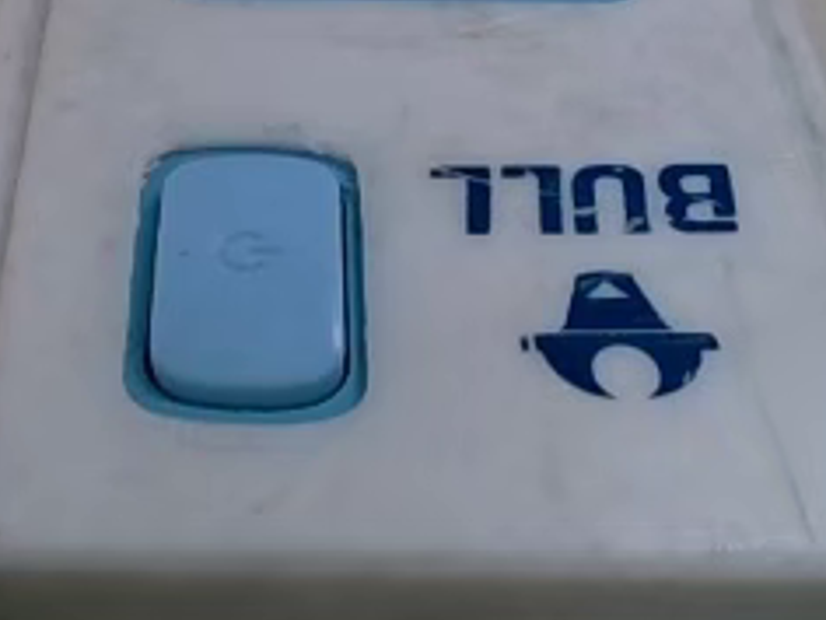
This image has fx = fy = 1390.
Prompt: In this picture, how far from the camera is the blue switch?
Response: Somewhere near 0.075 m.

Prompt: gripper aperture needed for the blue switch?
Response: The blue switch: about 0.011 m.

